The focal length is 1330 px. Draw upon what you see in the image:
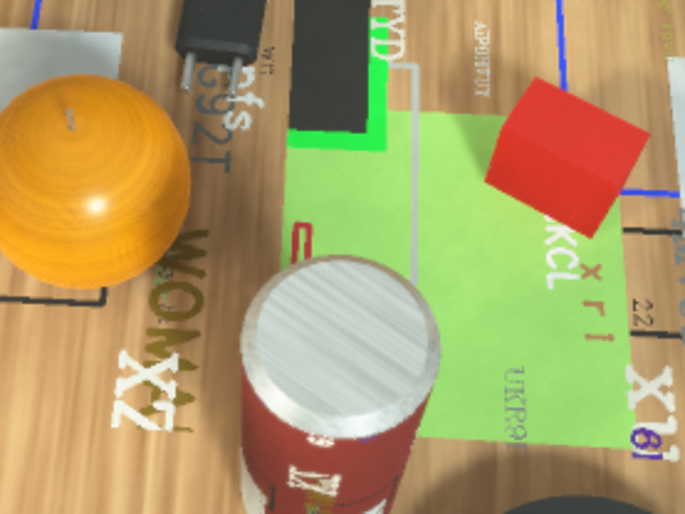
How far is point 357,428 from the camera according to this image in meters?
0.341

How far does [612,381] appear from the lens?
1.628 feet

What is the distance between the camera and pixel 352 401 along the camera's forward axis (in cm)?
34.2

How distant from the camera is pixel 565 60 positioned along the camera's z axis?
1.842 ft

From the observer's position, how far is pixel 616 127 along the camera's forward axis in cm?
49.9

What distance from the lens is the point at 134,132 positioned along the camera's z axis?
1.487 feet

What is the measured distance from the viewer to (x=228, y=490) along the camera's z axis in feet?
1.531
